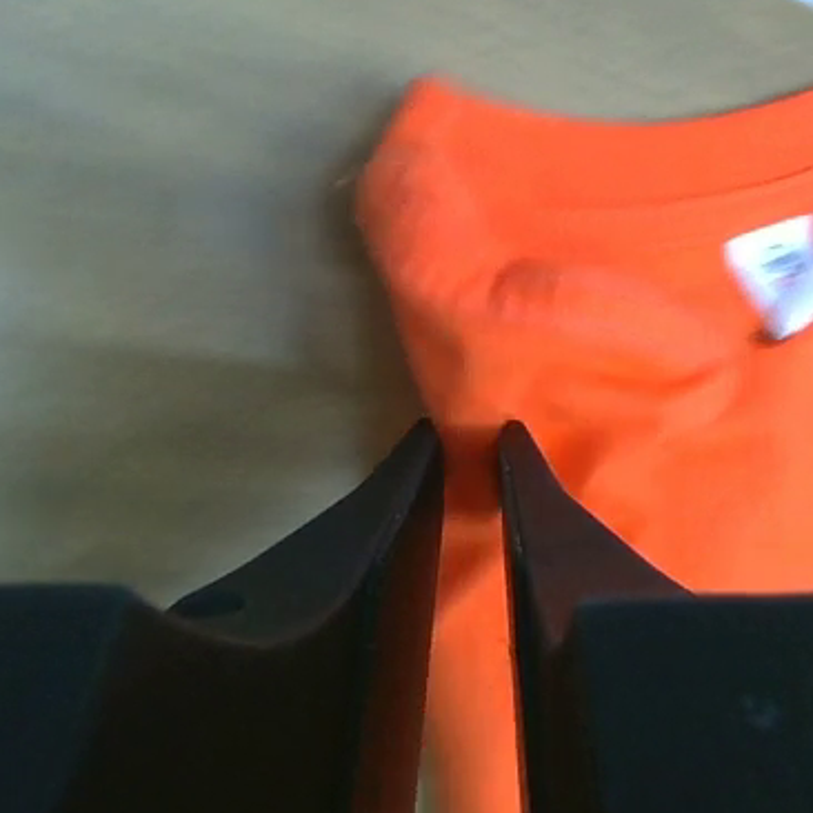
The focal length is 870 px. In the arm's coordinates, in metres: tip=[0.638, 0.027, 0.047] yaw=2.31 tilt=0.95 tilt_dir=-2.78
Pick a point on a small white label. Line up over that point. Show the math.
Small white label: pixel (787, 265)
Spot straight below the gripper: (448, 422)
Offset right in the image ≈ 0.091 m
Offset up in the image ≈ 0.030 m
Image right, in the arm's axes = (cos(yaw), sin(yaw)) = (cos(2.31), sin(2.31)) = (-0.674, 0.739)
Image up, in the arm's axes = (-sin(yaw), cos(yaw)) = (-0.739, -0.674)
Move = offset right · image right + offset up · image up = 0.091 · (-0.674, 0.739) + 0.030 · (-0.739, -0.674) = (-0.084, 0.047) m
New position = tip + move = (0.638, 0.027) + (-0.084, 0.047) = (0.554, 0.074) m
Length of the move = √((-0.084)² + 0.047²) = 0.096 m
Lined up before moving (within 0.02 m)? 0.096 ≥ 0.02, so no
